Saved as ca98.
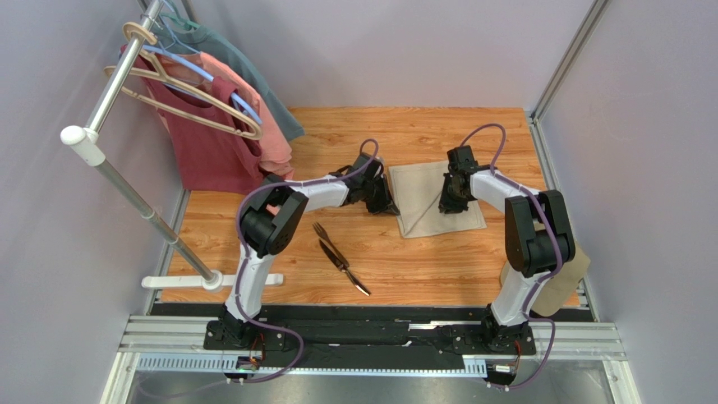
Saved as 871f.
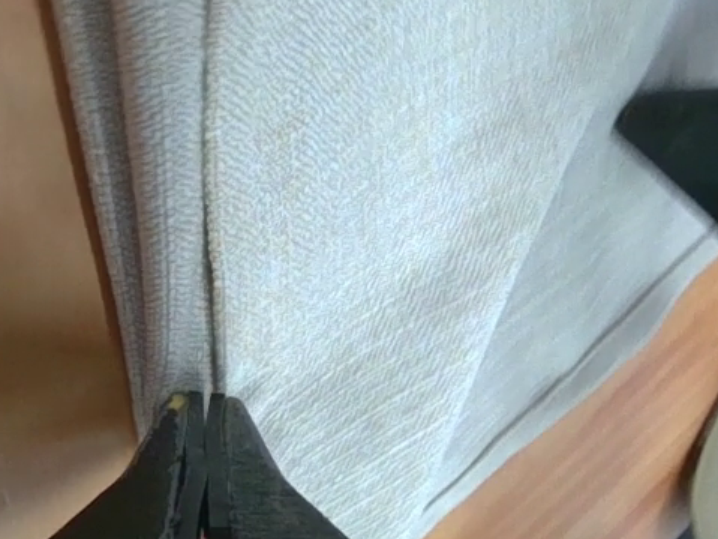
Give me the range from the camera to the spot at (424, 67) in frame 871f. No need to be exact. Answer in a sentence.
It's 0.16 metres away.
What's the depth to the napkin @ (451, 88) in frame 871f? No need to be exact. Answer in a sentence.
The napkin @ (451, 88) in frame 871f sits about 0.17 metres away.
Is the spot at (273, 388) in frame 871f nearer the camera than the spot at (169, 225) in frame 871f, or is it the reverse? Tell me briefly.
The spot at (169, 225) in frame 871f, I think.
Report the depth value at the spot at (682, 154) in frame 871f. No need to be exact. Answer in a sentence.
I'd say 0.22 metres.
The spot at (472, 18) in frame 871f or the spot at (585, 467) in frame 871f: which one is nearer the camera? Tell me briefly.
Looks like the spot at (472, 18) in frame 871f.
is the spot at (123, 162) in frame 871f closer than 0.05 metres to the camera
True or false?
false
